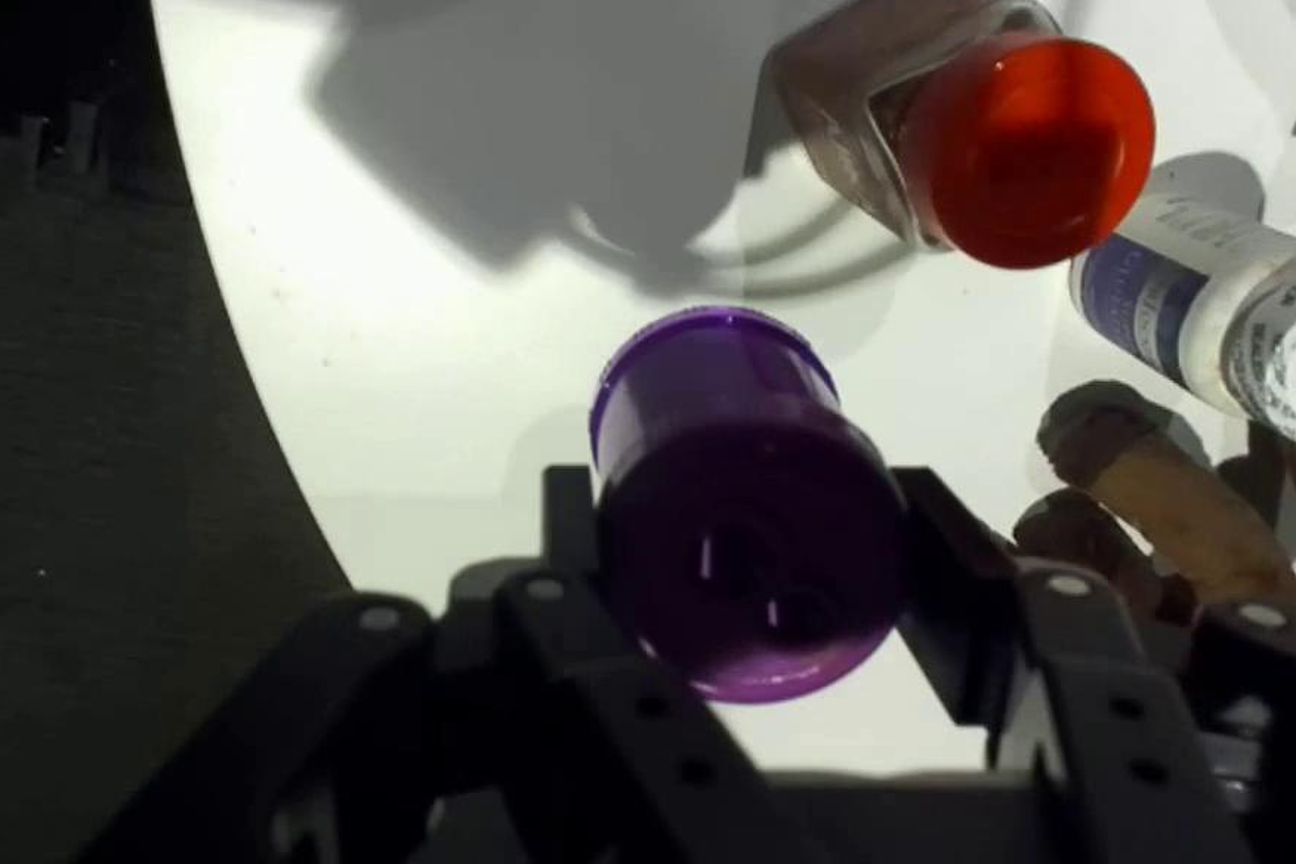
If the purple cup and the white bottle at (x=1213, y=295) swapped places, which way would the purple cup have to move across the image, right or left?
right

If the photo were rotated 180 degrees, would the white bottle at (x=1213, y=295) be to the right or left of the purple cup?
left

